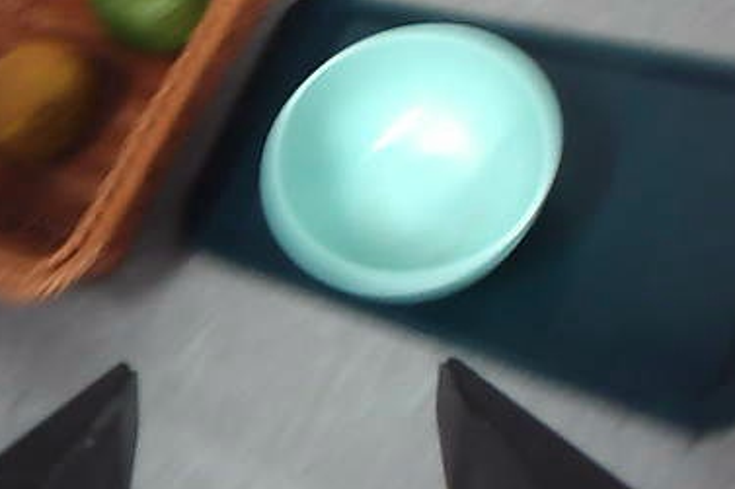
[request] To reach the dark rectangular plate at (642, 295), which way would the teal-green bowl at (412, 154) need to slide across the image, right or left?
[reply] right
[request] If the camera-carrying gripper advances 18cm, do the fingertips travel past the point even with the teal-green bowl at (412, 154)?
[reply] no
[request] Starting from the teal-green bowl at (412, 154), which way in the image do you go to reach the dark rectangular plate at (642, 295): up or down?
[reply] down
